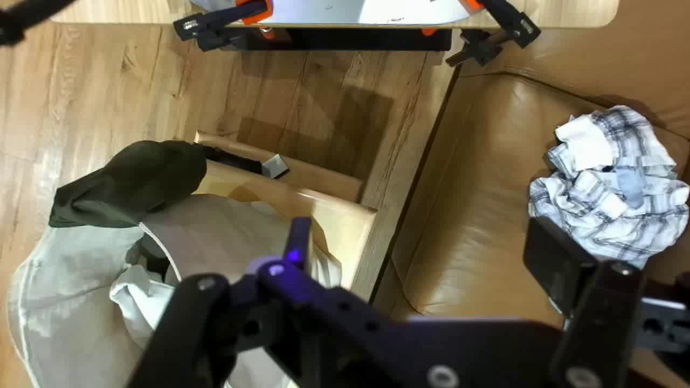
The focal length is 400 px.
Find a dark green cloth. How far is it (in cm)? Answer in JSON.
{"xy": [132, 184], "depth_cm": 54.5}
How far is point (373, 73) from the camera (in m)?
1.248
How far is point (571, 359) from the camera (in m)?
0.074
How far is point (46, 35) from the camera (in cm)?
118.0
